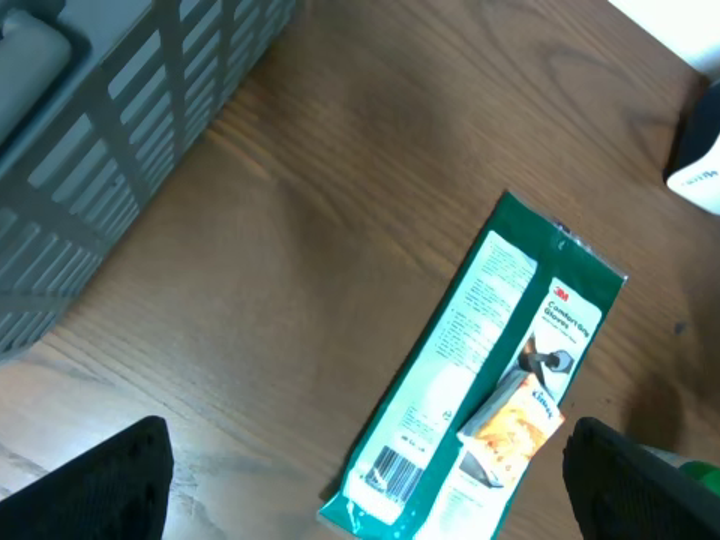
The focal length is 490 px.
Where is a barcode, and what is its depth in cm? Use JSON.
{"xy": [392, 479], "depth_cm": 36.0}
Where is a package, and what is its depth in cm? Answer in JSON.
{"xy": [515, 321], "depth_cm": 40.5}
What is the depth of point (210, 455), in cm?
34.1
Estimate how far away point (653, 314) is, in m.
0.46
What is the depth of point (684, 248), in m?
0.48
